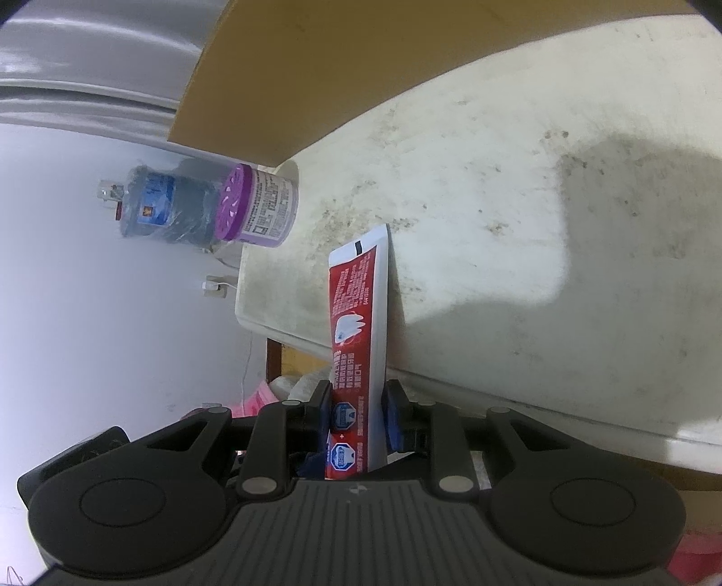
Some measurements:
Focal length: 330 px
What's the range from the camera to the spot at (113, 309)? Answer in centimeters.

Somewhere near 100.1 centimeters.

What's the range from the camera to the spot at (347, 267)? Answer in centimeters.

Somewhere near 17.1 centimeters.

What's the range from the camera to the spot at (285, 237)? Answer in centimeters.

Somewhere near 26.9 centimeters.

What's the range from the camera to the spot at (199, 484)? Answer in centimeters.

Somewhere near 5.4 centimeters.

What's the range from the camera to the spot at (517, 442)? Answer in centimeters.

Somewhere near 7.0 centimeters.

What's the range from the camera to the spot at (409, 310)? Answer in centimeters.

Somewhere near 15.7 centimeters.

